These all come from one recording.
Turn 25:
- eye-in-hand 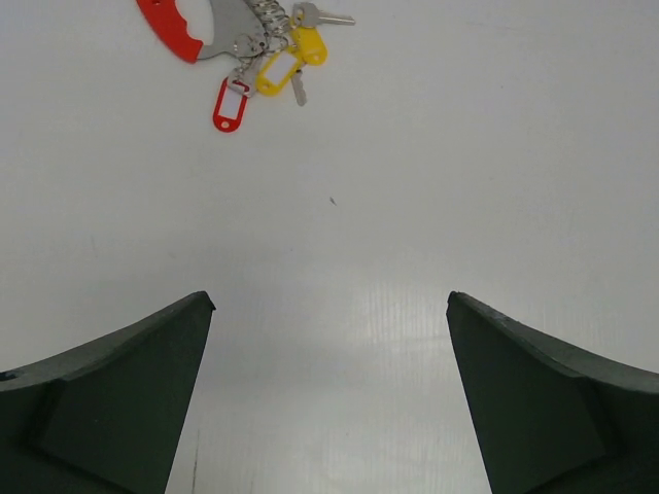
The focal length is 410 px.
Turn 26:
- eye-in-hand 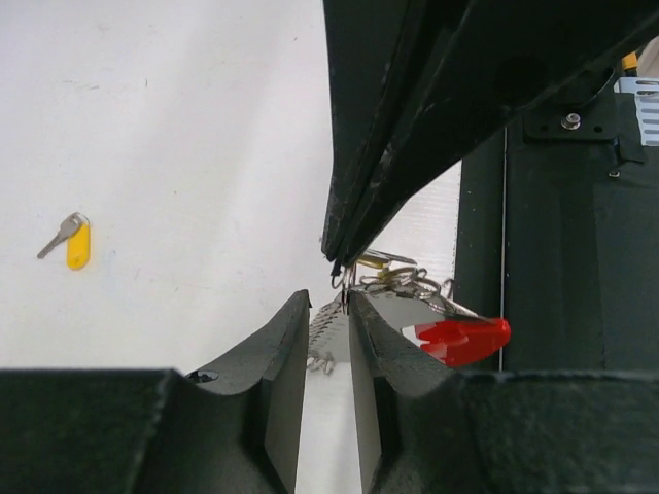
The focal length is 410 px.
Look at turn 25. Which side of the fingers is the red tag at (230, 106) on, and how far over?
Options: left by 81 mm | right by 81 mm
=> left by 81 mm
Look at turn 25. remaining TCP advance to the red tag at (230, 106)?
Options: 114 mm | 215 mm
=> 215 mm
